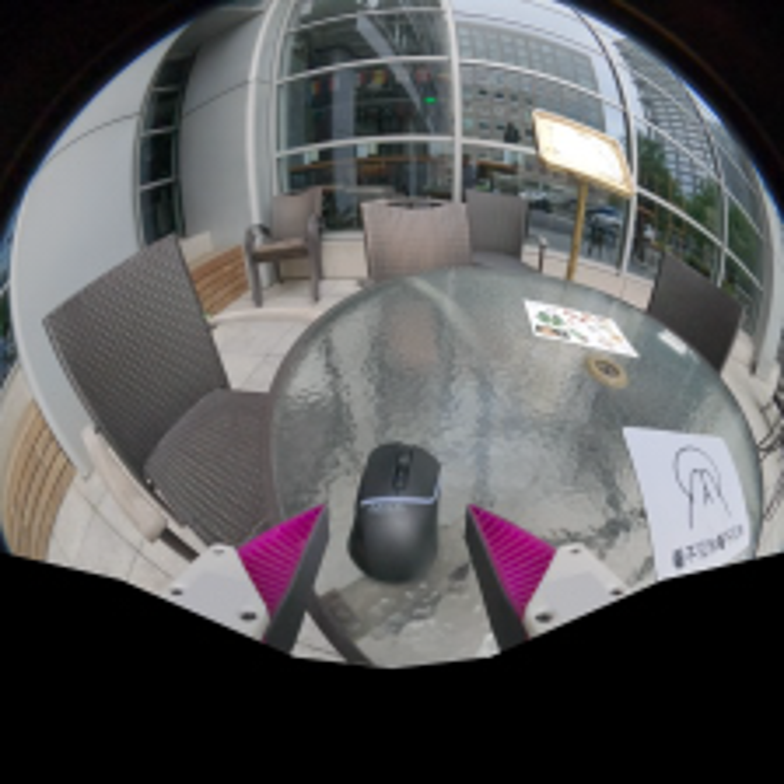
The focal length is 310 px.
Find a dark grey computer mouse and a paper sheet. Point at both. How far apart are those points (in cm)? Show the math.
Dark grey computer mouse: pixel (397, 512), depth ≈ 19.3 cm
Paper sheet: pixel (579, 323), depth ≈ 49.1 cm
Offset in the image plane ≈ 40.6 cm
Depth offset = 49.1 - 19.3 = 29.8 cm
Total distance = sqrt(offset in the image plane^2 + depth offset^2) = sqrt(40.6^2 + 29.8^2) = 50.4 cm
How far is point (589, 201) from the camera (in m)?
2.016
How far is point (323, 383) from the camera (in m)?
0.366
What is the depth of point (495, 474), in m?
0.256
